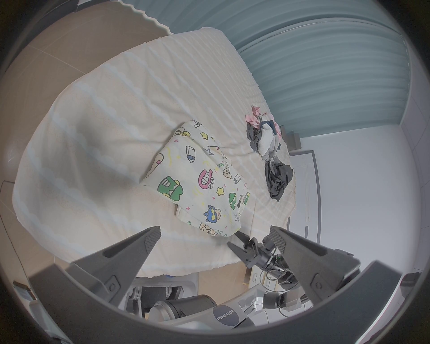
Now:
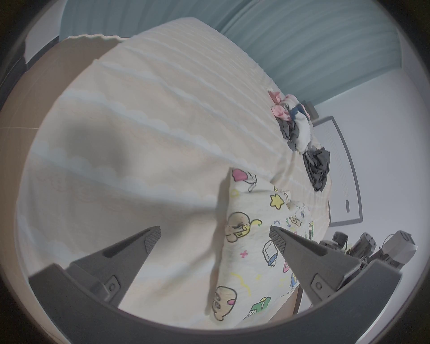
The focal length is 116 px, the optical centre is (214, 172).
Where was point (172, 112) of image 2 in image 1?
[173, 84]
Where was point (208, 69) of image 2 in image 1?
[205, 72]
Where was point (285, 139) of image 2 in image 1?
[249, 139]
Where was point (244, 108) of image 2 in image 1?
[218, 102]
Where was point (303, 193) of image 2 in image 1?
[252, 183]
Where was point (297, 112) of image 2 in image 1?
[265, 123]
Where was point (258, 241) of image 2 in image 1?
[187, 143]
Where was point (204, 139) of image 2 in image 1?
[182, 102]
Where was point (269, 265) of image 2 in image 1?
[189, 160]
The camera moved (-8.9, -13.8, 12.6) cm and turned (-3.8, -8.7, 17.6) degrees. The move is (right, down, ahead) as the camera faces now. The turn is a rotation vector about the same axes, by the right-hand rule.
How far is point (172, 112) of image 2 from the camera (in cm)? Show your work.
Match in image 1: (173, 84)
Lens distortion: too large to triangulate
Estimated depth ≈ 14.6 cm
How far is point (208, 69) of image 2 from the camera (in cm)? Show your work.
Match in image 1: (205, 72)
Lens distortion: too large to triangulate
Estimated depth ≈ 23.6 cm
